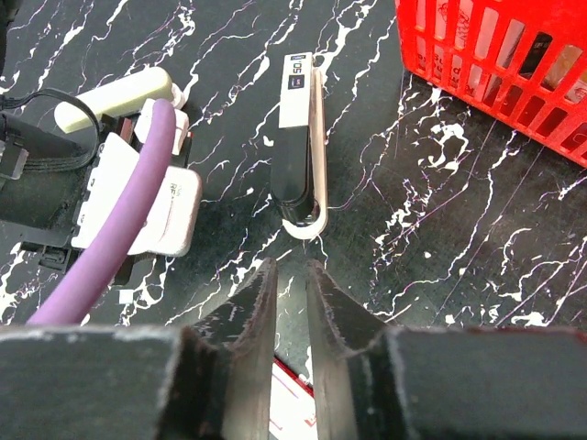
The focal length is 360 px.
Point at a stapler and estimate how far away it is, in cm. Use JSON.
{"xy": [298, 164], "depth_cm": 24.5}
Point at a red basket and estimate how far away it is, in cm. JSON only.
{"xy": [515, 54], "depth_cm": 20.2}
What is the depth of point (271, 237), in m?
0.30
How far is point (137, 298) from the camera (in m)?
0.32
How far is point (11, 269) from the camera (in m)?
0.35
